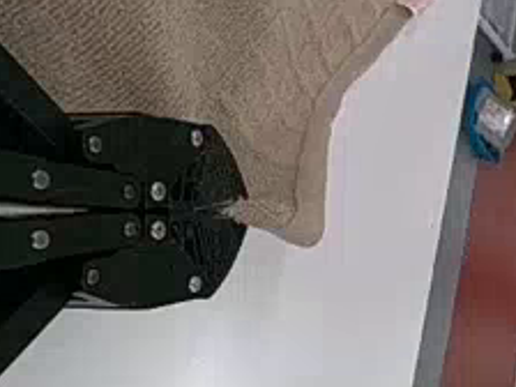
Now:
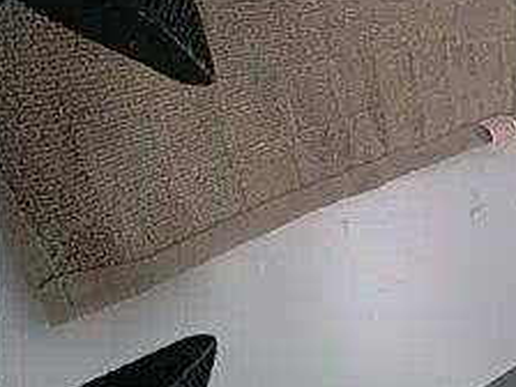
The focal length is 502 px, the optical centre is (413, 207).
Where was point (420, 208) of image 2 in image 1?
out of view
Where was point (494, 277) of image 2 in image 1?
out of view
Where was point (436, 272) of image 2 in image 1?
out of view
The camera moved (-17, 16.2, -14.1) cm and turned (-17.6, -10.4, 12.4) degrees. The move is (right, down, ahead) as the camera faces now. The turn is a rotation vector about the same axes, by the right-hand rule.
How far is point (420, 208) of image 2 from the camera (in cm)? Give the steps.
In image 1: out of view, so can't triangulate
Depth ~ 31.5 cm
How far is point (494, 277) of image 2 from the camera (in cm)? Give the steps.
In image 1: out of view, so can't triangulate
Depth ~ 37.8 cm
